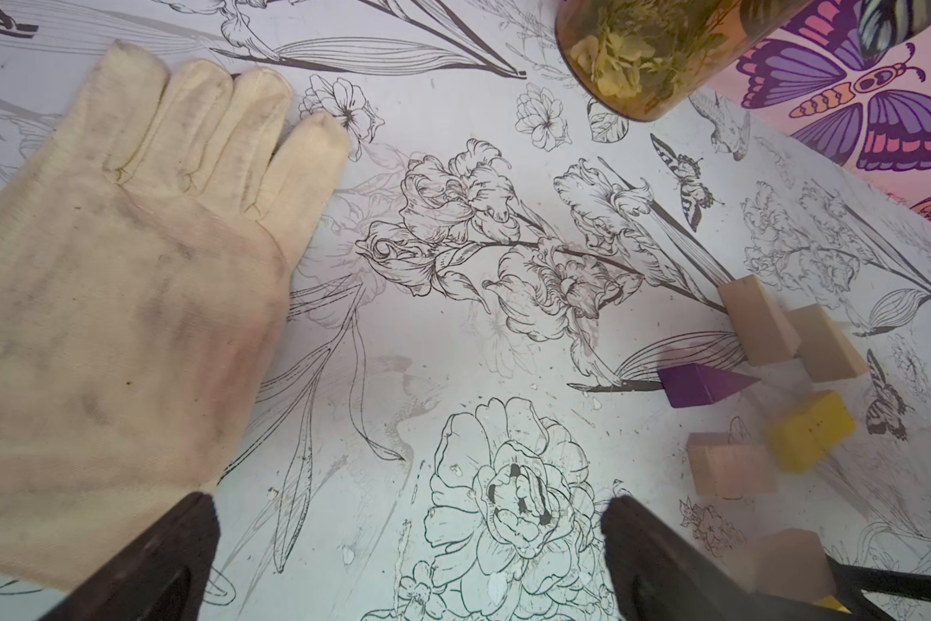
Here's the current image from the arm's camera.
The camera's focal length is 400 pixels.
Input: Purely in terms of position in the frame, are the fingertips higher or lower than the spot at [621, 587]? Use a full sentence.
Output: In the frame, the fingertips appear higher than the spot at [621, 587].
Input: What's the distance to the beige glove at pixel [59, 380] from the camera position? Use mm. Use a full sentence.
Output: The depth of the beige glove is 167 mm.
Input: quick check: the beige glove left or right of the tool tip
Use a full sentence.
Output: Measured against the claw, the beige glove lies left.
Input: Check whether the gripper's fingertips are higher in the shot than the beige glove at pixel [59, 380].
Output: No.
